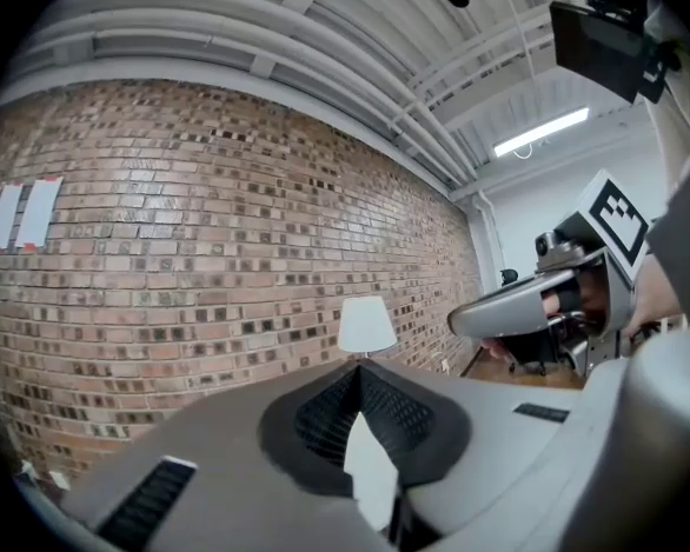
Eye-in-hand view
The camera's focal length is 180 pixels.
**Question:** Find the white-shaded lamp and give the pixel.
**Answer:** (365,326)

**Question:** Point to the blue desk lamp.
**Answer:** I can't see the blue desk lamp here.

